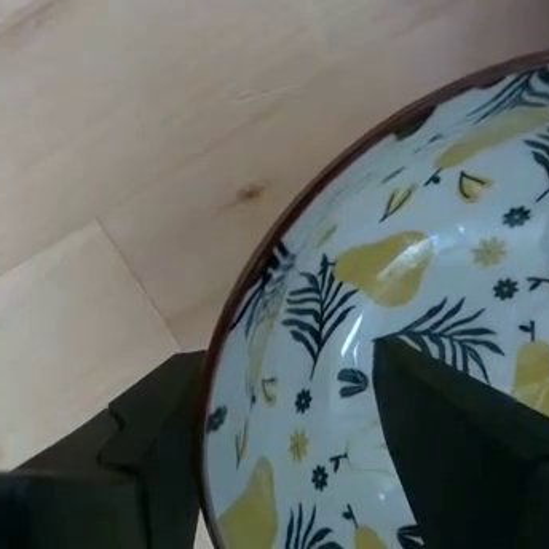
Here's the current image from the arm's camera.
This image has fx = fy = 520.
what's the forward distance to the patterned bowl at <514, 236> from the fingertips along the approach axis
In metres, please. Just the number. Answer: 0.01
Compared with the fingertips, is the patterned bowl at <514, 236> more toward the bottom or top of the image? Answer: top
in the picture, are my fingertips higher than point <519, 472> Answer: yes
